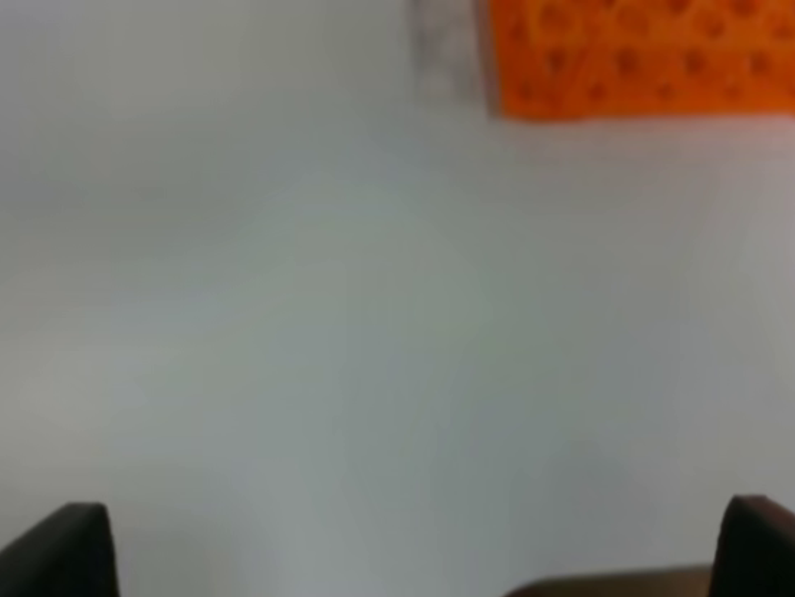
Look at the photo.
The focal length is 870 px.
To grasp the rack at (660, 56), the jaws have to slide right.
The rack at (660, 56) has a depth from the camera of forty-one centimetres.
